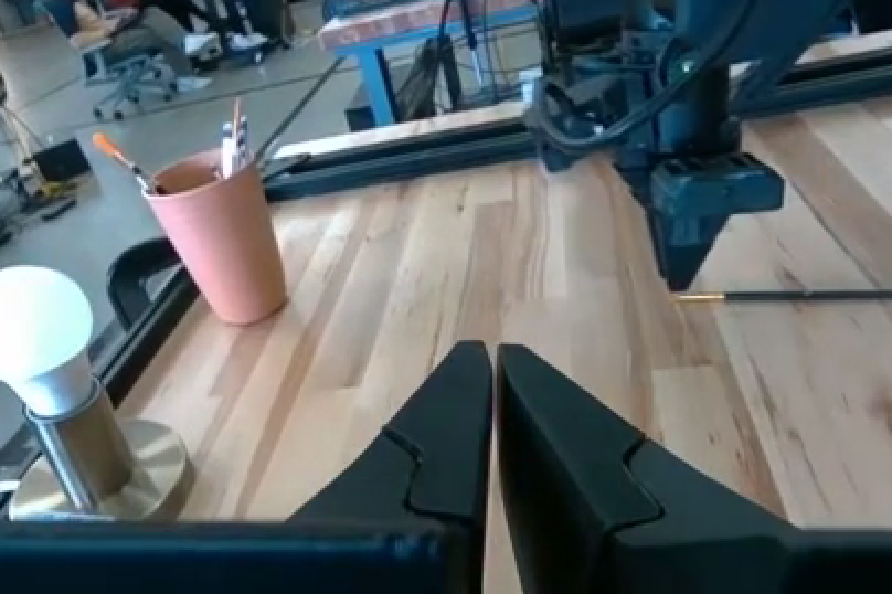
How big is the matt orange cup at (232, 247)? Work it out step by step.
Actual size ≈ 13.8 cm
Endpoints: (187, 157), (266, 315)
Size in pixels = √((266 - 187)² + (315 - 157)²) = 177 px
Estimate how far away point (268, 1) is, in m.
5.356
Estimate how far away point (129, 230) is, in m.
3.191
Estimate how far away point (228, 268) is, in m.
0.535
